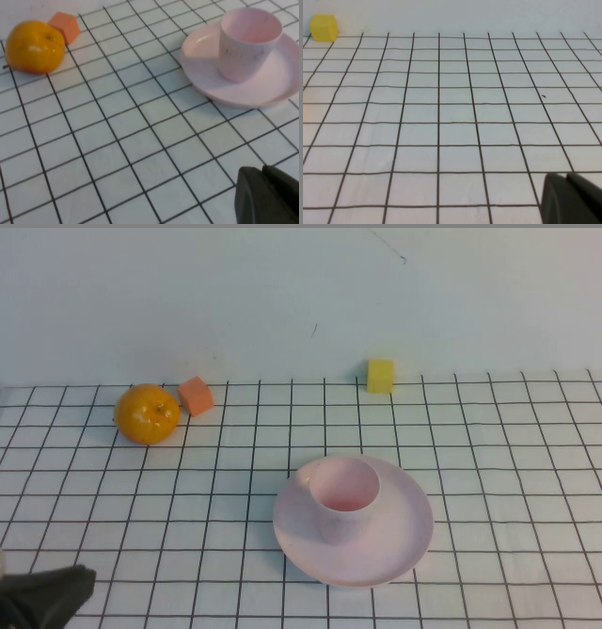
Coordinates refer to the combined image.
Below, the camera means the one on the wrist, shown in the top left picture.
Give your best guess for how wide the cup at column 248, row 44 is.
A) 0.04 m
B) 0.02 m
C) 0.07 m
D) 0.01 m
C
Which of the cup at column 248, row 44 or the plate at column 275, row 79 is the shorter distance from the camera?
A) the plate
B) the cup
B
